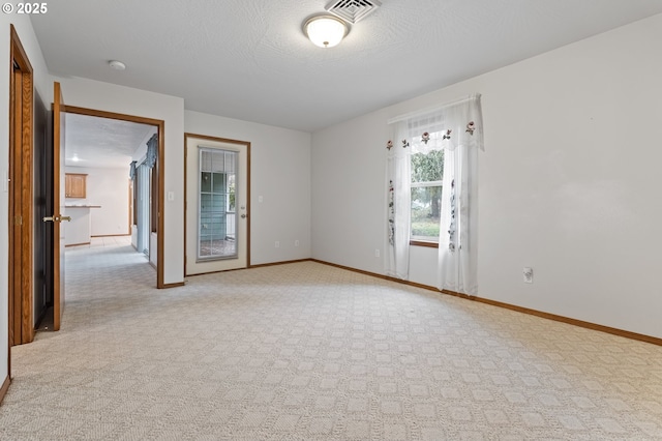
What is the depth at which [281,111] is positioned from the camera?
4.83m

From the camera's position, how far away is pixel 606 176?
270cm

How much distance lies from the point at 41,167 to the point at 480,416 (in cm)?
423

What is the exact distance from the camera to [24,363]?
208cm

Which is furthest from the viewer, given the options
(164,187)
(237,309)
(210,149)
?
(210,149)

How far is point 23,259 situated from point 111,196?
9986 mm

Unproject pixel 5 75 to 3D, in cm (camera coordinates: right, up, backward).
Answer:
(-183, 82, -179)

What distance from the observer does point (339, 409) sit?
163 centimetres

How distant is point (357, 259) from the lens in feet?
17.1

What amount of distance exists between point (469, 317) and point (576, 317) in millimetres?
906

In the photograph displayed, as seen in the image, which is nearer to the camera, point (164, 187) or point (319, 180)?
point (164, 187)

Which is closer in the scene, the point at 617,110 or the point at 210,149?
the point at 617,110

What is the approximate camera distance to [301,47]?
9.50 ft

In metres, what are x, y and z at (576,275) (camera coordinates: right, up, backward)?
(2.21, -0.50, -2.86)

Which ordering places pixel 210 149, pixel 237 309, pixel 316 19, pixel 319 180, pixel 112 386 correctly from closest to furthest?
1. pixel 112 386
2. pixel 316 19
3. pixel 237 309
4. pixel 210 149
5. pixel 319 180

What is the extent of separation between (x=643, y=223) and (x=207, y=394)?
11.1ft

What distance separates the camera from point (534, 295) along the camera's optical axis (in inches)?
123

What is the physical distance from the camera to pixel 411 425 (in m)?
1.51

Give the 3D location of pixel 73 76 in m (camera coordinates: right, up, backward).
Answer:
(-2.86, 1.61, -3.55)

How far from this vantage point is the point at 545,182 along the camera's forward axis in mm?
3055

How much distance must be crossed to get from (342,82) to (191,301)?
3009mm

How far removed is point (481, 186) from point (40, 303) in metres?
4.66

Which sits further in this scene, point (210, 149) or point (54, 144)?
point (210, 149)
